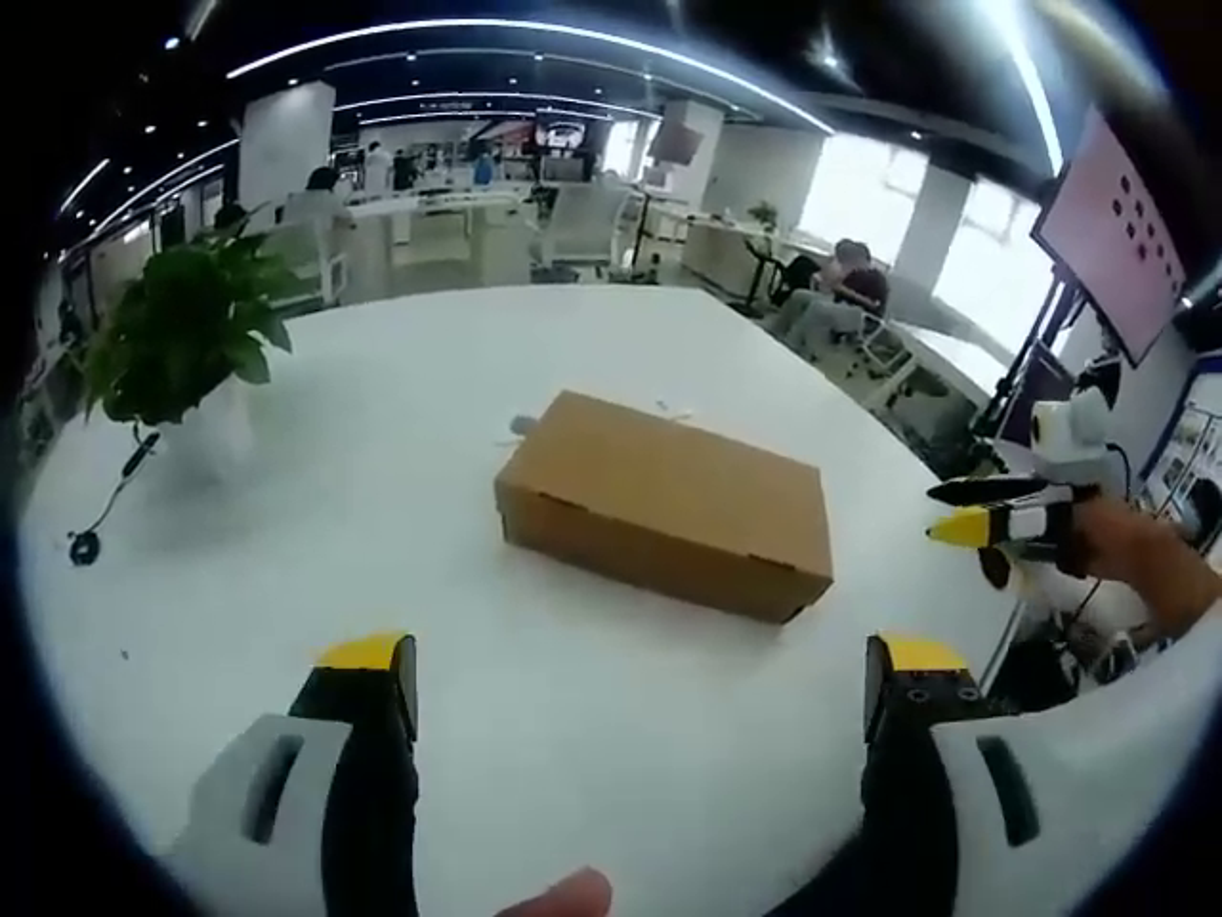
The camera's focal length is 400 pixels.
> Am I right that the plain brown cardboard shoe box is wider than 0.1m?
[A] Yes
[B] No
A
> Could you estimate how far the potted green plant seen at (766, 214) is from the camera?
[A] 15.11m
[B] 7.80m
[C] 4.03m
C
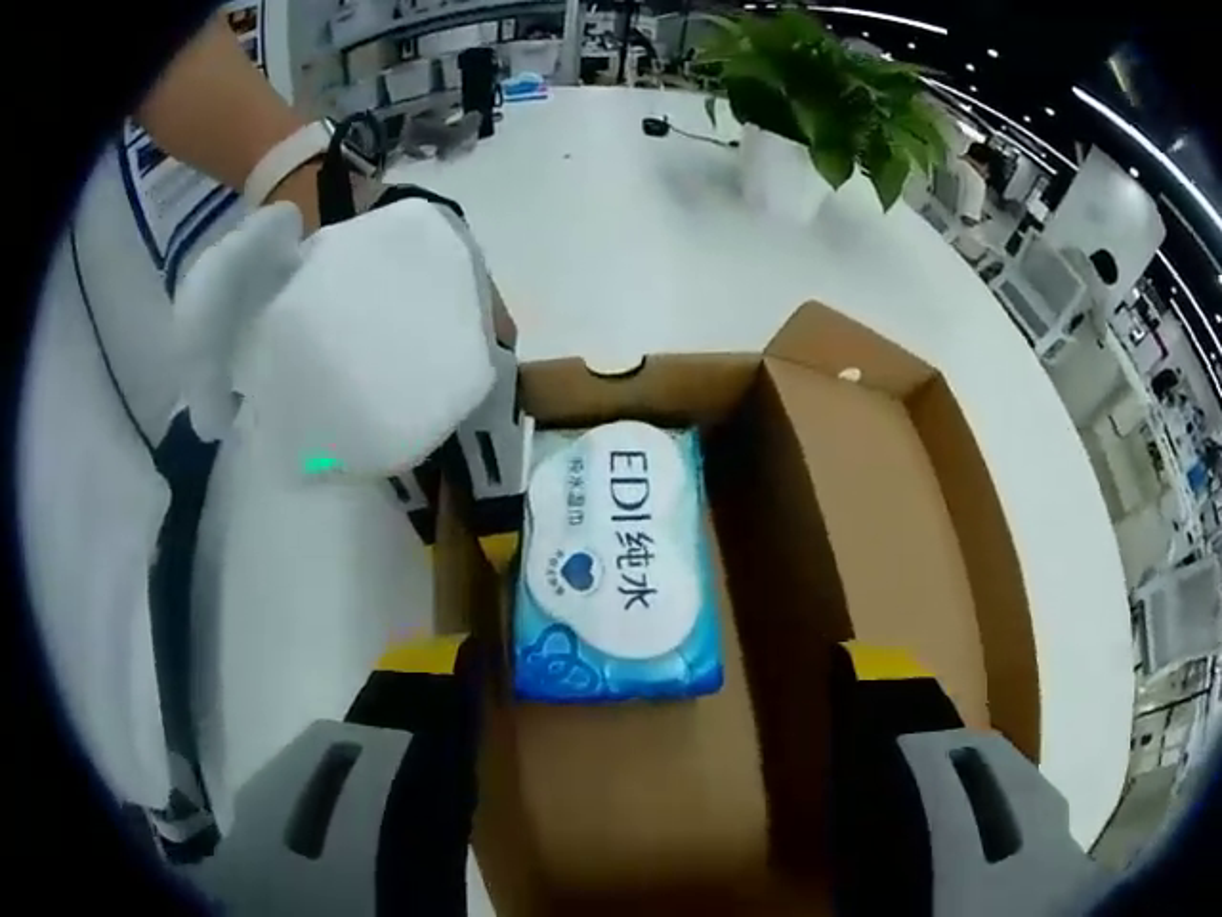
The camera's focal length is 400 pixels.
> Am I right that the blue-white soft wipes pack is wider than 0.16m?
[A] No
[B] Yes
A
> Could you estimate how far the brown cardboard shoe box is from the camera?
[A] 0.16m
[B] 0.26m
A
